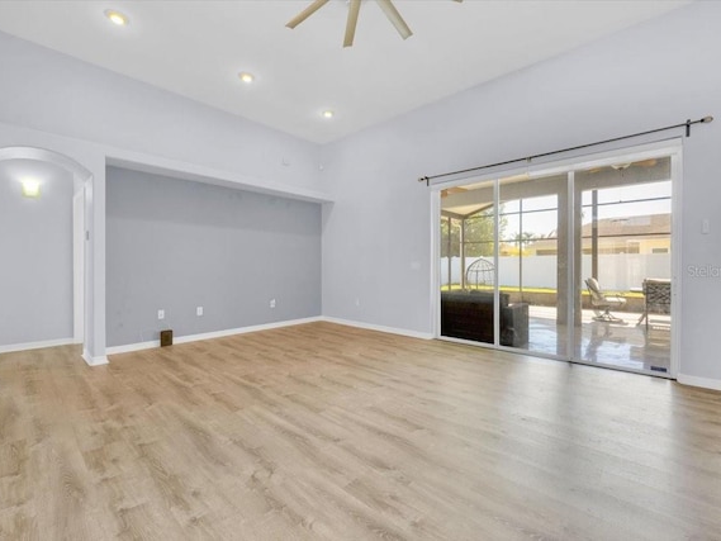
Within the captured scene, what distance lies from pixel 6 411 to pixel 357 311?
15.4ft

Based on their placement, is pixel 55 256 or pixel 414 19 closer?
pixel 414 19

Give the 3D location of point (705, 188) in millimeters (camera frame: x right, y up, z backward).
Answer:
(3276, 787, -3391)

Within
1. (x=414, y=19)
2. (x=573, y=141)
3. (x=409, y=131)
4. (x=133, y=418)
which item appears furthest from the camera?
(x=409, y=131)

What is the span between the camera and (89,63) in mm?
3912

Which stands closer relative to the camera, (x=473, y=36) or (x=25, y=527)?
(x=25, y=527)

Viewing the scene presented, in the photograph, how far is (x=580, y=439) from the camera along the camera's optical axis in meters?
2.38

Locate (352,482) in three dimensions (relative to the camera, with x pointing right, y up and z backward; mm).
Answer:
(-47, -1153, -1848)

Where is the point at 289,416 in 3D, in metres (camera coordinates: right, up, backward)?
(-0.57, -1.15, -2.64)

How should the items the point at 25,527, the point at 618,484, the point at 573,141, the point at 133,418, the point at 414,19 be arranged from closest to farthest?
the point at 25,527
the point at 618,484
the point at 133,418
the point at 414,19
the point at 573,141

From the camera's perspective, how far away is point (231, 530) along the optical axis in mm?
1490

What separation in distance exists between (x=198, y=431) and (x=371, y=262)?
4.21m

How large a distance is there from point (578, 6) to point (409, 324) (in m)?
4.30

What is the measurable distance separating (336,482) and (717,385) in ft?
12.4

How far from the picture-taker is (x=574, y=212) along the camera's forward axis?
4.20 m

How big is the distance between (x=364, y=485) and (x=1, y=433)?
2.59m

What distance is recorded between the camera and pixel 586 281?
4.15m

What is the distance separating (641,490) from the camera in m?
1.84

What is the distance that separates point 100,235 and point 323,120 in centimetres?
377

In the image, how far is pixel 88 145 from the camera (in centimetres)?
379

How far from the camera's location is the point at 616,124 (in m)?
3.82

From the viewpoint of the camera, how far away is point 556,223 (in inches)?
171

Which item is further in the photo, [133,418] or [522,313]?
[522,313]
